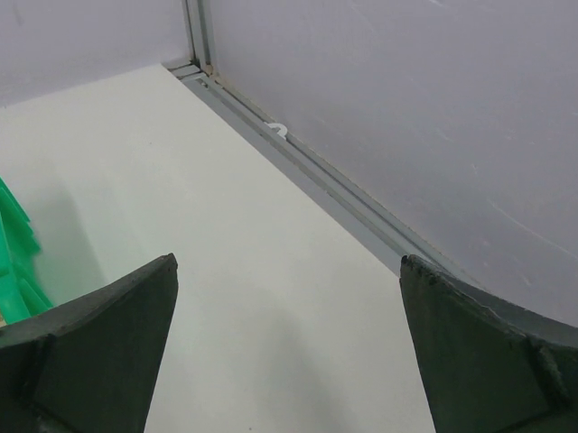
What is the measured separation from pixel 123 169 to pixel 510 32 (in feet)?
1.143

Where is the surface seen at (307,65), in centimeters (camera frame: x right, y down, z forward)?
(2.0, -16.4, 42.4)

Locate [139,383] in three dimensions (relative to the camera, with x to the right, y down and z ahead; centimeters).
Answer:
(-4.3, 4.8, 11.1)

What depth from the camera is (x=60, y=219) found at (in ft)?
1.128

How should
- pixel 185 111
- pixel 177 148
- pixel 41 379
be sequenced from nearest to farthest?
pixel 41 379 → pixel 177 148 → pixel 185 111

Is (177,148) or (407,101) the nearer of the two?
(407,101)

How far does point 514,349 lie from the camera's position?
0.072 m

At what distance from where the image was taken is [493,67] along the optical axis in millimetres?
263

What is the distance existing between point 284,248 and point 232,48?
340 mm

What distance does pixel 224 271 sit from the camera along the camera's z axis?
307mm

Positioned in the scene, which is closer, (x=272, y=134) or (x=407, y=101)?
(x=407, y=101)

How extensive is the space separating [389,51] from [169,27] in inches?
14.73

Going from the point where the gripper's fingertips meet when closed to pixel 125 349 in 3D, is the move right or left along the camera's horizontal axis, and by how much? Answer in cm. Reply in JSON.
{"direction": "left", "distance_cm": 4.2}

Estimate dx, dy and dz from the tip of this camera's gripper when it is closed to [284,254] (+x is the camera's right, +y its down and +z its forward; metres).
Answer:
(-0.003, 0.014, 0.171)

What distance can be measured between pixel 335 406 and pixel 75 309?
0.632 feet

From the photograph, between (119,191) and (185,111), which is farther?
(185,111)

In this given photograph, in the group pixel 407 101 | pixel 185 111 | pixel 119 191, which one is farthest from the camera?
pixel 185 111

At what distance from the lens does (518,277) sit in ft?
1.048

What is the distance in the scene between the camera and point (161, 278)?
5.07 inches

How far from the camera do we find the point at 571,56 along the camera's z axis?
0.224 metres

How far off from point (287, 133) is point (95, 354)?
440 millimetres

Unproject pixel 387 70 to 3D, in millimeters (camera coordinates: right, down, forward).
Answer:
(86, -127, 339)

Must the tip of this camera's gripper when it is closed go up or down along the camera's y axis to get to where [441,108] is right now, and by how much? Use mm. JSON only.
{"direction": "up", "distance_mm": 104}

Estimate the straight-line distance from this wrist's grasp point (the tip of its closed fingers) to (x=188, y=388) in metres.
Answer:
0.147

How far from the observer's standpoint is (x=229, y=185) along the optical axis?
1.241 feet

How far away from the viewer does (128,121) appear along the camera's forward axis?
45.3cm

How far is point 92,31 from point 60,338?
1.802ft
